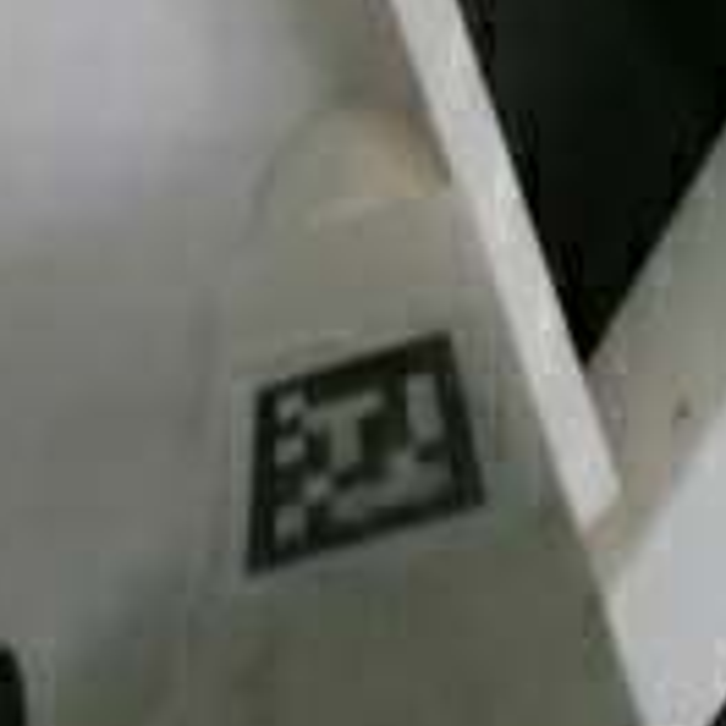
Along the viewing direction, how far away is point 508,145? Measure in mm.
~135 millimeters
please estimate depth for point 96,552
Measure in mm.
~147 millimeters
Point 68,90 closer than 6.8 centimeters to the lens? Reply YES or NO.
NO
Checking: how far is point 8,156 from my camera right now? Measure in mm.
~132 millimeters
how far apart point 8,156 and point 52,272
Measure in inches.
~0.5 inches
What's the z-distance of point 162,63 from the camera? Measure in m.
~0.130 meters
